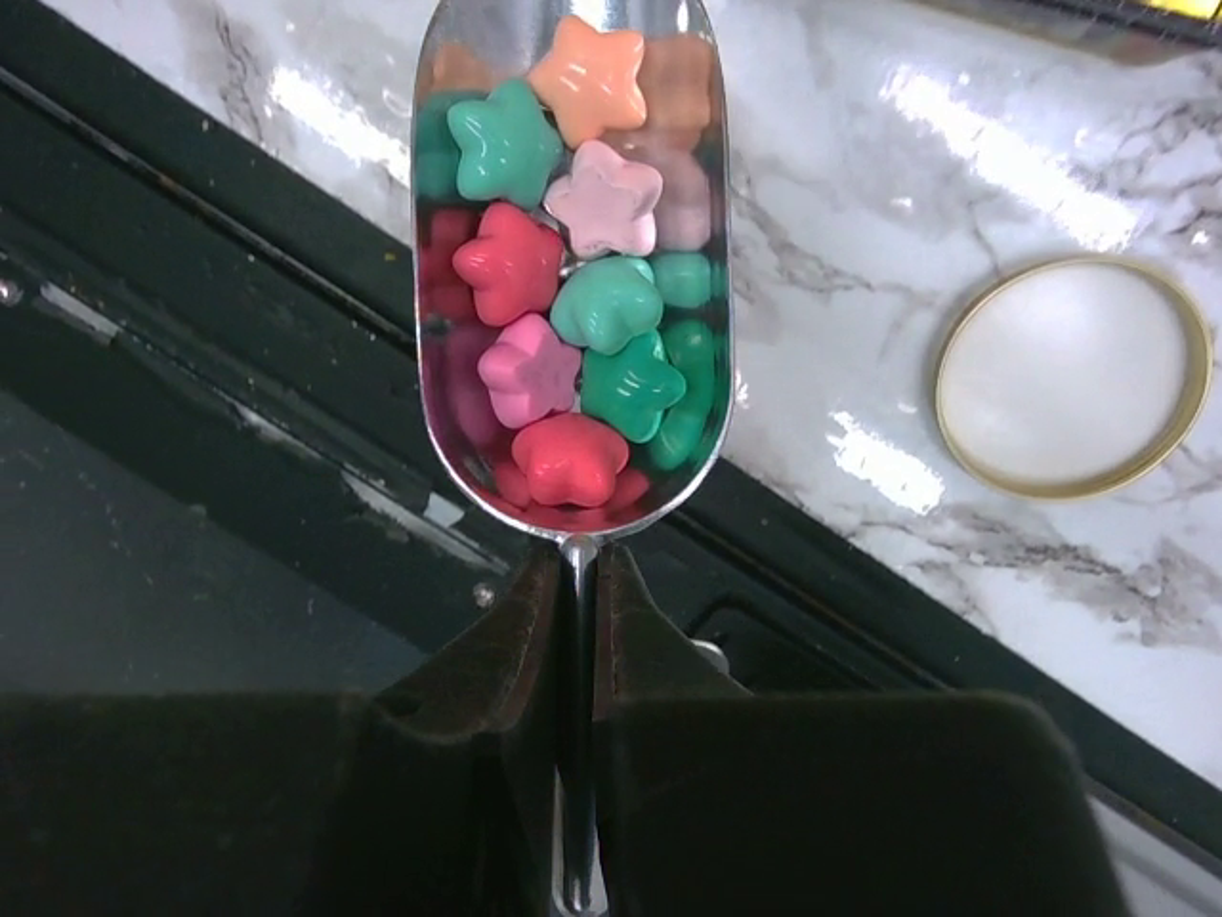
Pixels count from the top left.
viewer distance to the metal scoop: 5.2 inches
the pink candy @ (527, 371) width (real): 0.7 inches
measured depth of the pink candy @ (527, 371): 5.4 inches
